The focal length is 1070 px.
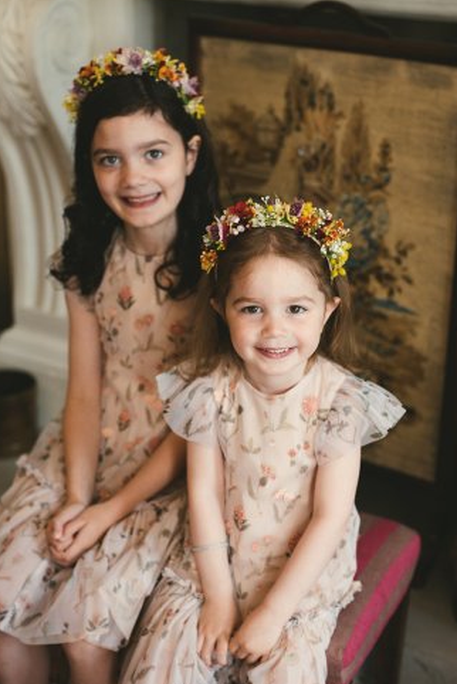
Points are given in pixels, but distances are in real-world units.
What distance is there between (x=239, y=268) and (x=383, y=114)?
65 cm

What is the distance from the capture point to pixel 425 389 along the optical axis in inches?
83.3

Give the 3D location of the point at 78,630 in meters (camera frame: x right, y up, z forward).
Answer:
(-0.22, -0.43, 1.59)

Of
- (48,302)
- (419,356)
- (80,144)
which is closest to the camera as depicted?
(80,144)

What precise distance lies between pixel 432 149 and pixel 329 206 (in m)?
0.26

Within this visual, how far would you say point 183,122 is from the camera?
5.79 feet

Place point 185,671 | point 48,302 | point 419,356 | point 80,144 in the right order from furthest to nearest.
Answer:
point 48,302
point 419,356
point 80,144
point 185,671

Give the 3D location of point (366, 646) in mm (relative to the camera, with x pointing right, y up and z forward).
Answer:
(209, -459, 1613)

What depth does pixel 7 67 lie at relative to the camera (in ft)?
7.37

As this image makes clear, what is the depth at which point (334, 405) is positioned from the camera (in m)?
1.57

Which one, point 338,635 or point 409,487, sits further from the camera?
point 409,487

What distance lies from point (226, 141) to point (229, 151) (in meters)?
0.02

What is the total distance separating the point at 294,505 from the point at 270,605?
0.51ft

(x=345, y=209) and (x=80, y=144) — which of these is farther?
(x=345, y=209)

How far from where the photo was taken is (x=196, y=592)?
158cm

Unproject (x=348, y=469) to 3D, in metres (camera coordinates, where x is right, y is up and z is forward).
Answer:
(0.17, -0.18, 1.55)

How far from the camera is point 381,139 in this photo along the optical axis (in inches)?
79.8

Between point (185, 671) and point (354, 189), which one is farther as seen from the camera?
point (354, 189)

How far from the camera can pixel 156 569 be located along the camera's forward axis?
1646 millimetres

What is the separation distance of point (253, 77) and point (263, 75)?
0.02 metres

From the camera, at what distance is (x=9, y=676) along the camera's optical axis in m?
1.72

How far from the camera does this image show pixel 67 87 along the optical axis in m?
2.30

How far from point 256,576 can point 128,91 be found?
0.78 m
